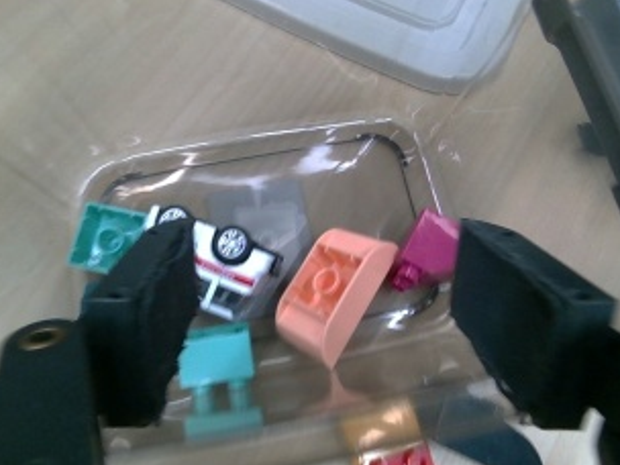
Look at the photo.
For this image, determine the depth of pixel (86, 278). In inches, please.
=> 8.9 inches
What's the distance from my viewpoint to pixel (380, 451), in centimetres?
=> 19.1 centimetres
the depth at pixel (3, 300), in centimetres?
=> 22.1 centimetres
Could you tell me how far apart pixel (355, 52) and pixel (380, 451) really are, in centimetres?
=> 22.0 centimetres
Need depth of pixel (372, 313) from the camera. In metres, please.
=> 0.231 metres
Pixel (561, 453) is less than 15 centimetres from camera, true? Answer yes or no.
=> no
